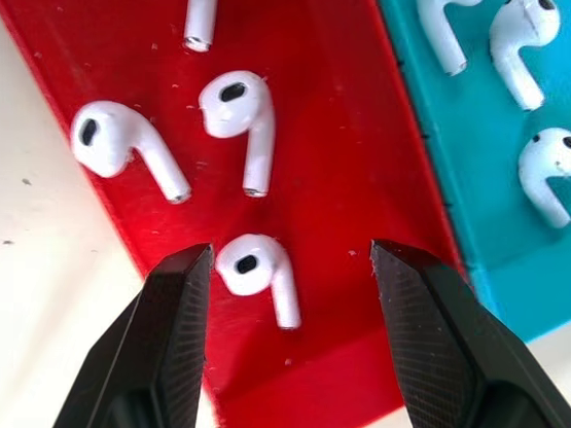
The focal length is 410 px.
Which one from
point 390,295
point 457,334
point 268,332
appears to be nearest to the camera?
point 457,334

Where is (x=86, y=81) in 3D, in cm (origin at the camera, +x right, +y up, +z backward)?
(-5.2, 3.4, -10.4)

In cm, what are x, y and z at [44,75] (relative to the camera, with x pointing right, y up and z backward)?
(-6.1, 3.5, -10.2)

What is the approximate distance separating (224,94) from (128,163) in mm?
33

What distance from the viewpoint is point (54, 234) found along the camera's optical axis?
11.1 centimetres

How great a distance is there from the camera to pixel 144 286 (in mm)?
78

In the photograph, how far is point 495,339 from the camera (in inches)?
2.51

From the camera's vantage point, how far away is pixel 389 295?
0.102 m

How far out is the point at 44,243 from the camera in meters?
0.111

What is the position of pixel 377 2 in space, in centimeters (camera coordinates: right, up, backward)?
(2.0, 4.5, -8.8)

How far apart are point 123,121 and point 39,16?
0.034 m

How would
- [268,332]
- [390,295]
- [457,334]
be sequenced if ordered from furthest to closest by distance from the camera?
[268,332]
[390,295]
[457,334]

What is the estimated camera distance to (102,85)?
0.105 metres

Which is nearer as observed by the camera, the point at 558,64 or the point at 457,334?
the point at 457,334

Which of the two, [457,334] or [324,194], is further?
[324,194]

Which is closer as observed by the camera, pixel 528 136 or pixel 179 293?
pixel 179 293

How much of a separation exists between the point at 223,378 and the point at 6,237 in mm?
75

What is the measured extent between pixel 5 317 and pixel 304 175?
96 millimetres

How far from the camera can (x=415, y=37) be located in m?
0.115

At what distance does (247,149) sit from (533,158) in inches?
3.36

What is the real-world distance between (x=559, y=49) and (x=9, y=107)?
157 mm

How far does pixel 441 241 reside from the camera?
93mm

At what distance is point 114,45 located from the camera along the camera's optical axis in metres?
0.104
